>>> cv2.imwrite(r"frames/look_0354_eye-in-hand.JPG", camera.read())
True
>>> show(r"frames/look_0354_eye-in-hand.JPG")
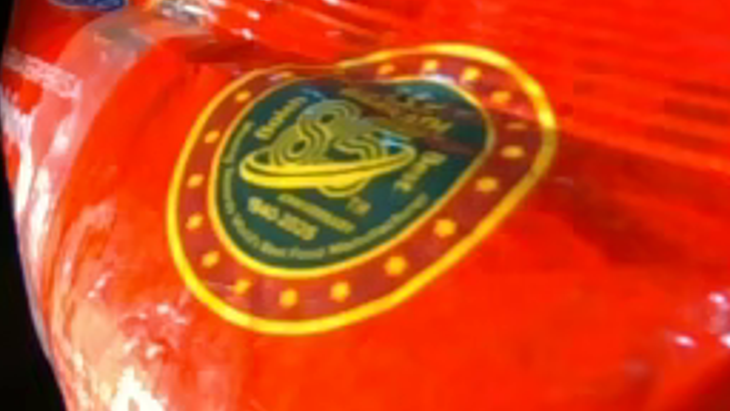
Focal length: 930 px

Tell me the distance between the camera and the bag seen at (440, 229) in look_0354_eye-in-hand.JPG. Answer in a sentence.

The bag seen at (440, 229) in look_0354_eye-in-hand.JPG has a depth from the camera of 0.077 m.

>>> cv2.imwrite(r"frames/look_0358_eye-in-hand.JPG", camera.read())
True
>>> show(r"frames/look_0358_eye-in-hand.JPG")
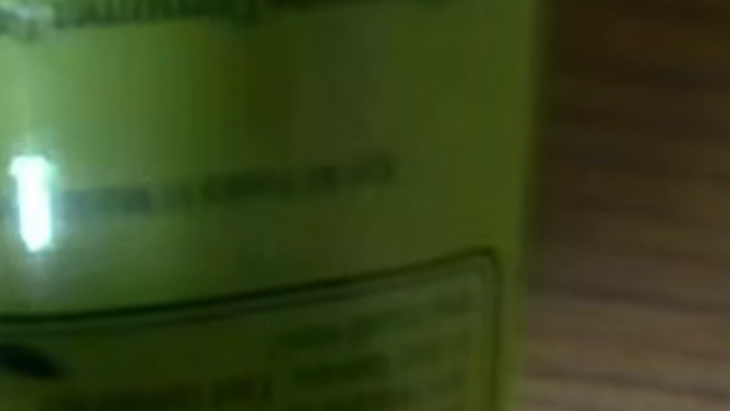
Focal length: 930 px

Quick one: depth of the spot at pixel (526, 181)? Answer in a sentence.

Seen from the camera, the spot at pixel (526, 181) lies at a depth of 0.111 m.

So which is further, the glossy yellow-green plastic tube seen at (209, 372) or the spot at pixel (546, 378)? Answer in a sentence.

In terms of distance to the camera, between the glossy yellow-green plastic tube seen at (209, 372) and the spot at pixel (546, 378) the larger belongs to the spot at pixel (546, 378).

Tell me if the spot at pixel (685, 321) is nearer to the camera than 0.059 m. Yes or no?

no

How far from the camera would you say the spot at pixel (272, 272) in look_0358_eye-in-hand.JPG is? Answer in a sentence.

The estimated depth of the spot at pixel (272, 272) in look_0358_eye-in-hand.JPG from the camera is 0.060 m.

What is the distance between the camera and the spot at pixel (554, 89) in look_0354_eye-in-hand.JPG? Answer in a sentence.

The distance between the lens and the spot at pixel (554, 89) in look_0354_eye-in-hand.JPG is 0.088 m.

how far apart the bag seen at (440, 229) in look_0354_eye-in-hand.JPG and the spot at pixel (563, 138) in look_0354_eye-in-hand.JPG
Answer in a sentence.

distance from the bag seen at (440, 229) in look_0354_eye-in-hand.JPG to the spot at pixel (563, 138) in look_0354_eye-in-hand.JPG is roughly 0.015 m

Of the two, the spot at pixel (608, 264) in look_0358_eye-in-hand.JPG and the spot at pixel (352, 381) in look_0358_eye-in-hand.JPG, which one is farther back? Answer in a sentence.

Between the spot at pixel (352, 381) in look_0358_eye-in-hand.JPG and the spot at pixel (608, 264) in look_0358_eye-in-hand.JPG, the one that lies farther from the camera is the spot at pixel (608, 264) in look_0358_eye-in-hand.JPG.

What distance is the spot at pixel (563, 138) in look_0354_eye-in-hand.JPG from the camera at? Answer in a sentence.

The spot at pixel (563, 138) in look_0354_eye-in-hand.JPG lies at roughly 0.084 m from the camera.

